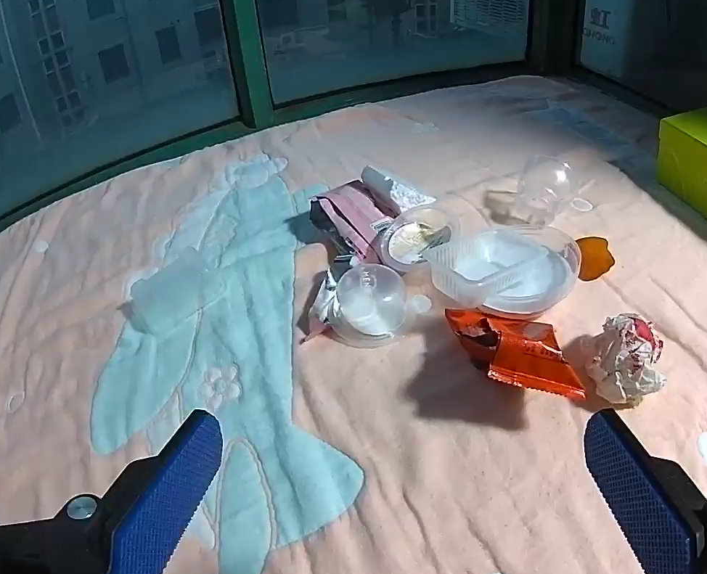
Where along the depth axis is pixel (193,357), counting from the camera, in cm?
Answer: 34.6 centimetres
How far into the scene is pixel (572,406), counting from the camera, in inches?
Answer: 10.5 inches
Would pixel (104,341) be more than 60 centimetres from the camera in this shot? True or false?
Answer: false
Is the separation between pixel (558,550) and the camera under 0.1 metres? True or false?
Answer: false
